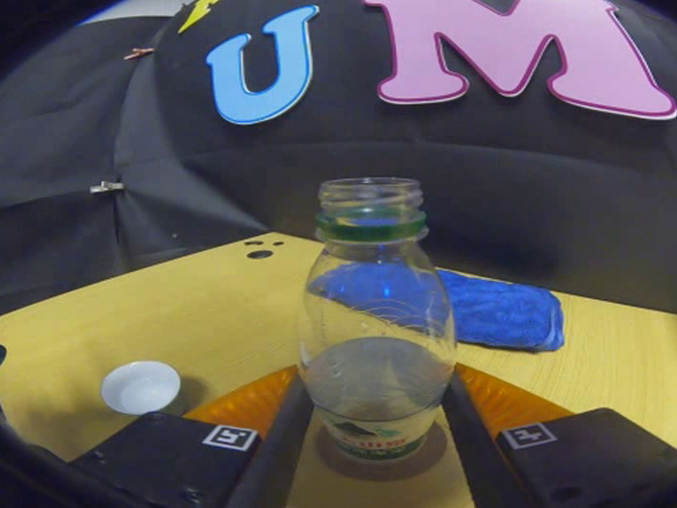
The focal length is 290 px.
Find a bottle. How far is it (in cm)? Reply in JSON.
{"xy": [376, 324], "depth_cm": 9.7}
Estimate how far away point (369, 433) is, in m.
0.110
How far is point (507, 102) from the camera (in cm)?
30.2
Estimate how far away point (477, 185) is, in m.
0.410
